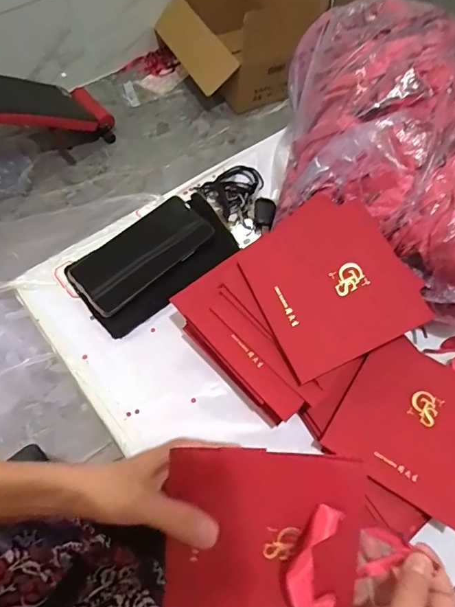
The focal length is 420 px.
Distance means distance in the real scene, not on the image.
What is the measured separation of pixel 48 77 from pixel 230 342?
180.7 cm

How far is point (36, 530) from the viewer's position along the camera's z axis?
45.8 centimetres

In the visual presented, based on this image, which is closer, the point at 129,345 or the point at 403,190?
the point at 403,190

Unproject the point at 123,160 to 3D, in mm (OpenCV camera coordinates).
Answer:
(-417, -575, 1708)

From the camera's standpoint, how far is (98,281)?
500mm

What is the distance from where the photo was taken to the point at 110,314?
47.2 cm

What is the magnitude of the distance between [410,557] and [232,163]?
502 mm

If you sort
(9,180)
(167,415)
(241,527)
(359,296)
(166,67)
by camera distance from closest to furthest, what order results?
(241,527), (359,296), (167,415), (9,180), (166,67)

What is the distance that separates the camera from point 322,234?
425 mm

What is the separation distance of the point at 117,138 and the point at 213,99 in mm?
445

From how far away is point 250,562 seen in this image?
1.038 ft

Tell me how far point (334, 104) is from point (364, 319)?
24.9 cm

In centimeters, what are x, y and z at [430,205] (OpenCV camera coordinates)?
(19.6, -9.5, 41.0)

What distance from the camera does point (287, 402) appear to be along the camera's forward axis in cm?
39.4

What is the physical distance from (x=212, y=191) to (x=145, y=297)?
0.606 ft

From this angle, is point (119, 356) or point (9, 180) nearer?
point (119, 356)

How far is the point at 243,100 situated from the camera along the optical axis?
5.765 feet

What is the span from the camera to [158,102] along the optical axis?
1764mm

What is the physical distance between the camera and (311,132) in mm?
477

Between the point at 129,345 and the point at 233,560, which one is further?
the point at 129,345

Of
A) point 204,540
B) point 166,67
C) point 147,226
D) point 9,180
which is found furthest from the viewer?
point 166,67

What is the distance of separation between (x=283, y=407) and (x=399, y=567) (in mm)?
148

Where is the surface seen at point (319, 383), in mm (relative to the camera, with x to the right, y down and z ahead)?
(86, 75, 397)
